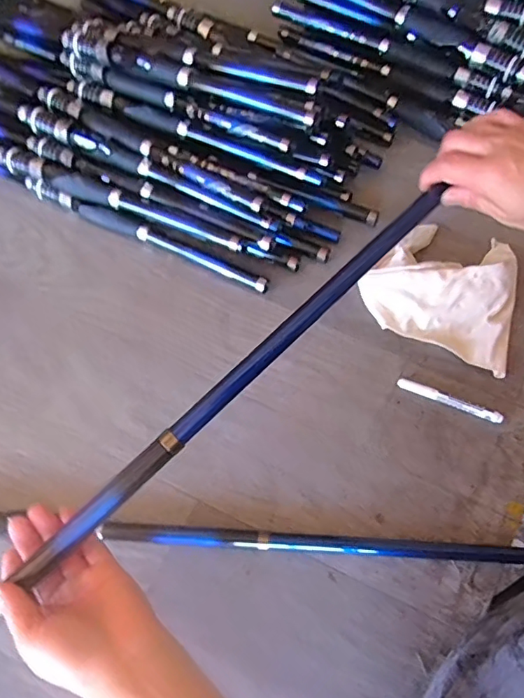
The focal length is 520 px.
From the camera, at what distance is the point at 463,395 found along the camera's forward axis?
0.570m

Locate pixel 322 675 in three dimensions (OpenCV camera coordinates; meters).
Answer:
(0.058, 0.316, 0.466)

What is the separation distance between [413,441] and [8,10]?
78.6 centimetres

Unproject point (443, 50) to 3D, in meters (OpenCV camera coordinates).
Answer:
(0.241, -0.384, 0.705)

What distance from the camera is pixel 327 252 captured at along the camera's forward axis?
0.668 m

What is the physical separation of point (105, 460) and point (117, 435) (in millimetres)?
30

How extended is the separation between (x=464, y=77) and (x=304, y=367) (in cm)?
44.4

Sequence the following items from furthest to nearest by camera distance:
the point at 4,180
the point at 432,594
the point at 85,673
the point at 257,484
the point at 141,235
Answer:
1. the point at 4,180
2. the point at 141,235
3. the point at 257,484
4. the point at 432,594
5. the point at 85,673

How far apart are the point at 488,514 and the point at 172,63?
2.067ft

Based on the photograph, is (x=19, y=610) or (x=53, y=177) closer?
(x=19, y=610)

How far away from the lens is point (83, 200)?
0.721 m

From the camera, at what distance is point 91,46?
707mm

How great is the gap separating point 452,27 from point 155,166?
41.4cm

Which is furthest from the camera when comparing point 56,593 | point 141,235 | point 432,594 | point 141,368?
point 141,235

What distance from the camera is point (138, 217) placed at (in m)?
0.688

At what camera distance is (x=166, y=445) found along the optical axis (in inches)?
15.54

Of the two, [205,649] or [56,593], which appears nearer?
[56,593]

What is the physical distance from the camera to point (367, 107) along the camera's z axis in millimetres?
745

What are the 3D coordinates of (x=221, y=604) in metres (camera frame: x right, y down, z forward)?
(-0.039, 0.257, 0.503)

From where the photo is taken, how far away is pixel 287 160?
662 mm

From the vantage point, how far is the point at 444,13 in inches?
26.88

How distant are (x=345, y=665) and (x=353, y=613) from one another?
0.048 metres
